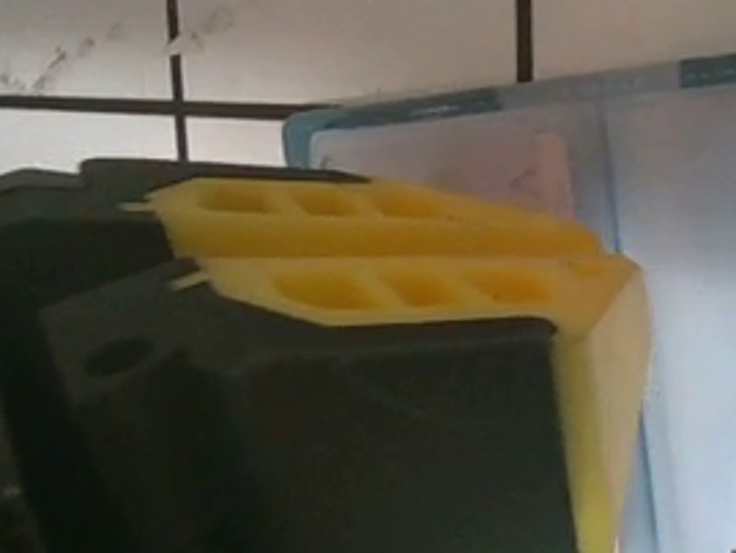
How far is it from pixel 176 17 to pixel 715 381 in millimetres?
156

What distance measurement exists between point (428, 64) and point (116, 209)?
0.106 m

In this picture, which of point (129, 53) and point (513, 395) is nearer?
point (513, 395)

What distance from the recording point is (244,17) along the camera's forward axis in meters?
0.254

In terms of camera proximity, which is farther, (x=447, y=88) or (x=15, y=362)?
(x=447, y=88)

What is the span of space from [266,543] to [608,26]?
12.6 centimetres

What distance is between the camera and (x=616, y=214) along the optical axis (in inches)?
7.90

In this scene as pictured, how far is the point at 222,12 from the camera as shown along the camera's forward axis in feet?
0.846

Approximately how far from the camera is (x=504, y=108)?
0.213 meters

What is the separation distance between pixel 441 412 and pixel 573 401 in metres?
0.017

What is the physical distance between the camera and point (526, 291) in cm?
13.0

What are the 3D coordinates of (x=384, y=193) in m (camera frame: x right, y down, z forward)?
(0.003, -0.012, 0.156)

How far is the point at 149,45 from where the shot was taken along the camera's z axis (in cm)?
27.7

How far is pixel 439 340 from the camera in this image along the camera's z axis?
0.109 meters

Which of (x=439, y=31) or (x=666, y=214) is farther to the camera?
(x=439, y=31)

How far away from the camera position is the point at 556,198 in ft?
0.686

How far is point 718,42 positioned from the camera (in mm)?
181

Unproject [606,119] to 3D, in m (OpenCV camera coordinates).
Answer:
(0.045, -0.030, 0.199)

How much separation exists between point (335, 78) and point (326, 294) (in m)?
0.127

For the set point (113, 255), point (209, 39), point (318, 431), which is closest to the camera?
point (318, 431)

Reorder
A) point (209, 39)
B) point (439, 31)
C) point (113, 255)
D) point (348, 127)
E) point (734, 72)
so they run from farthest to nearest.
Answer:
1. point (209, 39)
2. point (348, 127)
3. point (439, 31)
4. point (734, 72)
5. point (113, 255)

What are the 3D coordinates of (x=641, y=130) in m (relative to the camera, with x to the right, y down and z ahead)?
(0.051, -0.027, 0.195)

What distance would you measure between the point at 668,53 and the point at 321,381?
11.4cm
